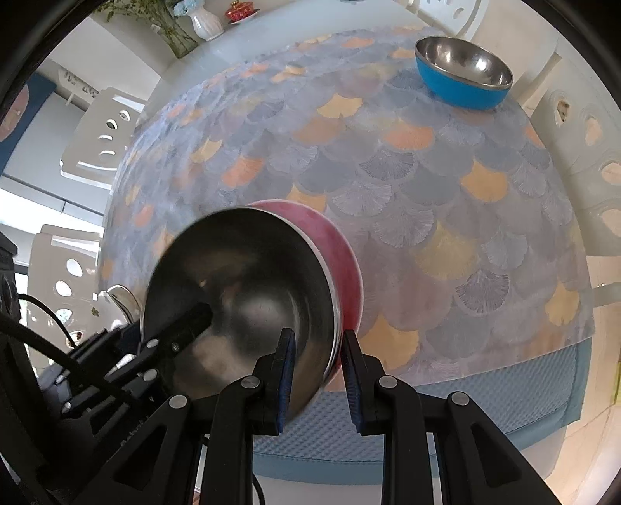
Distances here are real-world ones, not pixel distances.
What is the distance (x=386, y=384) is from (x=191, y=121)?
46.5 centimetres

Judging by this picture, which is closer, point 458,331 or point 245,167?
point 458,331

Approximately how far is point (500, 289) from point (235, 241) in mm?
214

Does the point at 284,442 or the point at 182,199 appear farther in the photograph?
the point at 182,199

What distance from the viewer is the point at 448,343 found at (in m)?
0.168

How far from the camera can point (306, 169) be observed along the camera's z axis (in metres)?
0.229

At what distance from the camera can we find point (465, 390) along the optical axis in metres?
0.156

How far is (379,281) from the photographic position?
0.631ft

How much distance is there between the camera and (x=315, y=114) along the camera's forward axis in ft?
0.786

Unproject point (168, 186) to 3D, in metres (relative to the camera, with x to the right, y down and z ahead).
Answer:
(-0.218, -0.134, 0.295)

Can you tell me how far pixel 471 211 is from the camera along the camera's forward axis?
0.176m

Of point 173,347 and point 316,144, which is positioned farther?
point 316,144

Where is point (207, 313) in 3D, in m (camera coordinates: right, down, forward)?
(-0.066, 0.024, 0.139)

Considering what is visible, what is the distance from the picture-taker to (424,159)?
19.5cm

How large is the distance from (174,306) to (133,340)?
3.7 centimetres

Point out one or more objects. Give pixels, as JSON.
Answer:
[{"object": "blue bowl", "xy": [462, 74]}]

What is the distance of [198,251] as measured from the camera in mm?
144

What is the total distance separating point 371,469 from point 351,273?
7.45 inches
